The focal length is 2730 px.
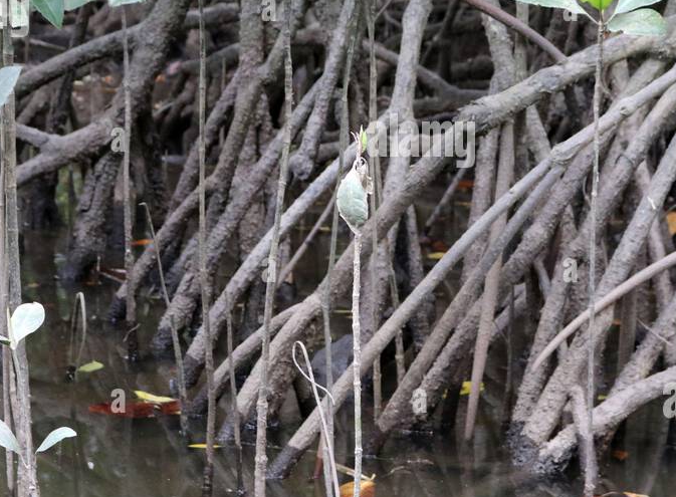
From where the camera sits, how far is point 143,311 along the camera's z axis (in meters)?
8.75

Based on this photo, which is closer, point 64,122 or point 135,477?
point 135,477

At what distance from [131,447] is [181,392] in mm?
355

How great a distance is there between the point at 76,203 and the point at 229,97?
3.31 metres

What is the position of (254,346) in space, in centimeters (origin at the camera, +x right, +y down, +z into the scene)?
(-21, 24, 681)

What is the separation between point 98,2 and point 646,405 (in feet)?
17.0

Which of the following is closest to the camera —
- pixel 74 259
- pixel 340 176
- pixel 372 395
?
pixel 340 176

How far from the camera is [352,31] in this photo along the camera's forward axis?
21.0 ft

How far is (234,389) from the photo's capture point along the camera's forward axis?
21.2 ft

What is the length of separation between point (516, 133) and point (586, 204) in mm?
399

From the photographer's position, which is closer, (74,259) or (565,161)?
(565,161)

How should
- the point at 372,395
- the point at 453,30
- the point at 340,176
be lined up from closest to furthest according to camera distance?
the point at 340,176 < the point at 372,395 < the point at 453,30

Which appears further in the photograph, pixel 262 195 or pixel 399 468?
pixel 262 195

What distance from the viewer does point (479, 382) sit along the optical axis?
677 cm

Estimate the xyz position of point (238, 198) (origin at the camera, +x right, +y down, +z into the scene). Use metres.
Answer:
(-0.28, -0.14, 7.61)

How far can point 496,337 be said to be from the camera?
25.3 feet

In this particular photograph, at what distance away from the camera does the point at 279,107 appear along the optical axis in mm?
10541

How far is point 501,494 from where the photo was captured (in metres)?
6.21

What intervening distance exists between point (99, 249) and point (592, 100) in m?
2.13

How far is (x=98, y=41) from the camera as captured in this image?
8.98 meters

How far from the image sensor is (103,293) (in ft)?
30.4

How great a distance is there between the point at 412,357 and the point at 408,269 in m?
0.50

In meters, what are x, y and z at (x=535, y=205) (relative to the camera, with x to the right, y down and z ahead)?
(0.49, -0.11, 6.69)
